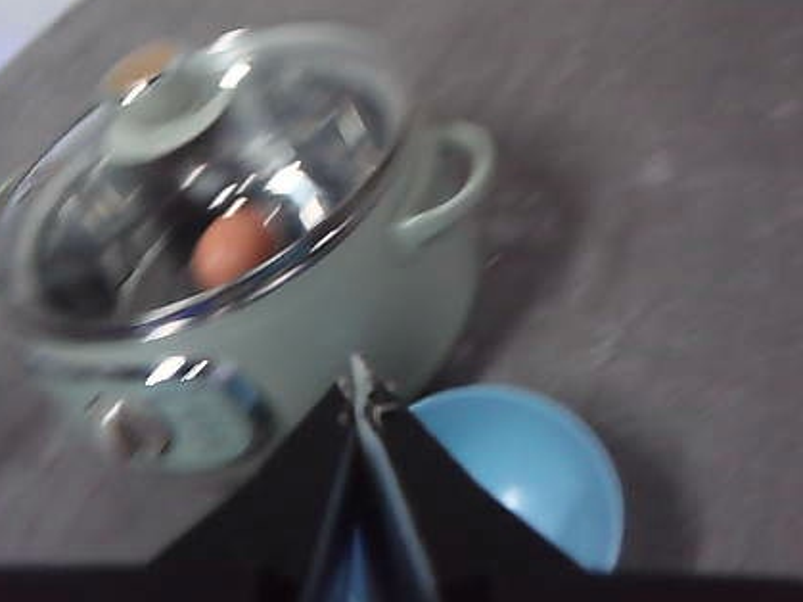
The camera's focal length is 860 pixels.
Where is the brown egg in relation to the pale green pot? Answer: The brown egg is inside the pale green pot, under its clear lid.
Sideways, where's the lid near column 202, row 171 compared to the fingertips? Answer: Approximately 96 mm left.
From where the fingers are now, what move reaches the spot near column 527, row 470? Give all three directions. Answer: Shift 75 mm right, 165 mm down and 206 mm forward.
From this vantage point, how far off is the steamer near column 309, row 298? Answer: 369 mm, roughly.
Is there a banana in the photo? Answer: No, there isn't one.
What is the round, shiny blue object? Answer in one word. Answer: Bowl
